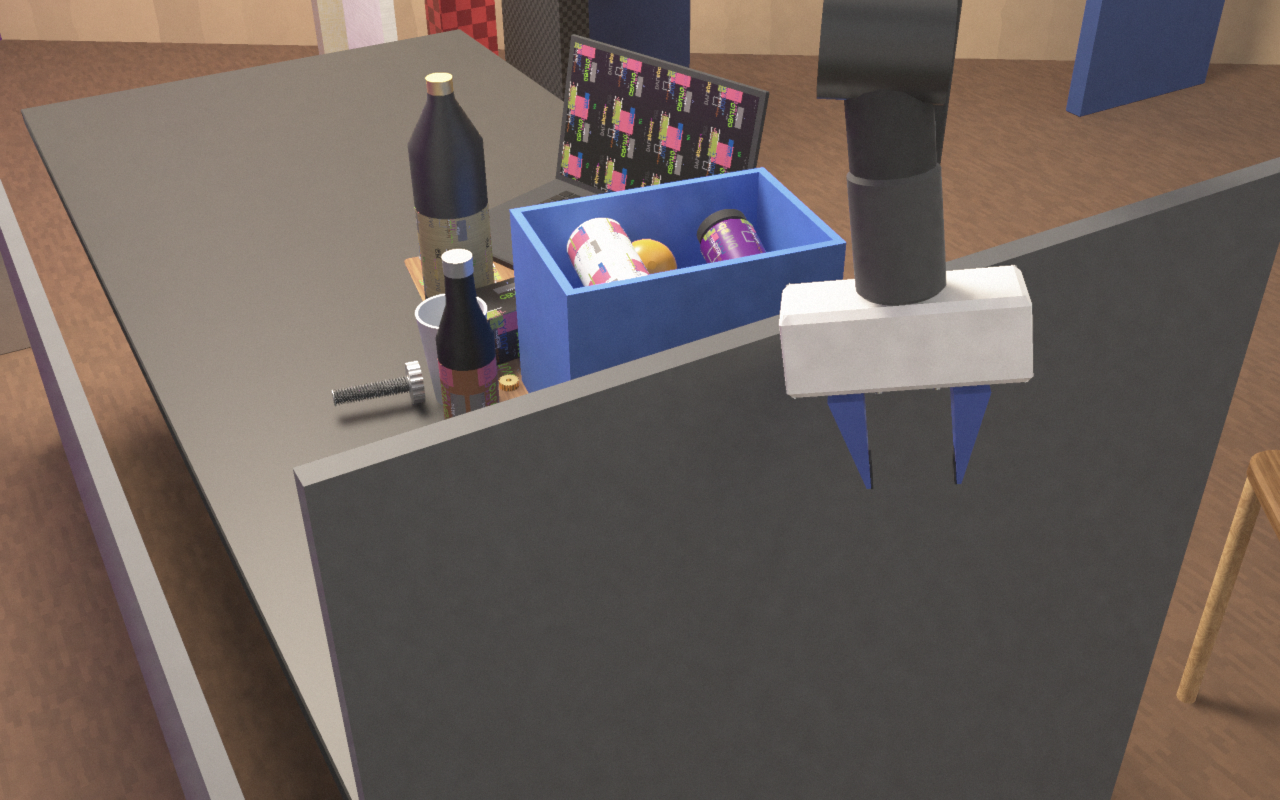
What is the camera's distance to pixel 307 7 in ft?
14.63

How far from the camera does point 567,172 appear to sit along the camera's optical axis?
1930 mm

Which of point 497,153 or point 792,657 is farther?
point 497,153

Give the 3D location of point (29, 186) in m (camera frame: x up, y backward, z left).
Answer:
(0.593, -3.583, 1.696)

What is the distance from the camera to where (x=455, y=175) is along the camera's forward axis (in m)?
1.49

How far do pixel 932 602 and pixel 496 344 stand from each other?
0.64m

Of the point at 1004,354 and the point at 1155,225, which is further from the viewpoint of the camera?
the point at 1155,225

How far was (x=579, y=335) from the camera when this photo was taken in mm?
1261

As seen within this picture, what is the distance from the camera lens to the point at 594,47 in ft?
6.03

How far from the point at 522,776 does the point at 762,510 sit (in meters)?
0.26

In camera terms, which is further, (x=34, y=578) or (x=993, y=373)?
(x=34, y=578)

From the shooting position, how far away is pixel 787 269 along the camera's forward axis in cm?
130.9

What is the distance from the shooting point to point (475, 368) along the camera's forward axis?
131.8 centimetres

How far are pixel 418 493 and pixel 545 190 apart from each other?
3.978 feet

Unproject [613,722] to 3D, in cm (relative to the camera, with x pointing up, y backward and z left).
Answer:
(-24.0, -96.0, 2.0)

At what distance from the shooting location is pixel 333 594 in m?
0.76

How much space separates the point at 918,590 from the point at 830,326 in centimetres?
40.5

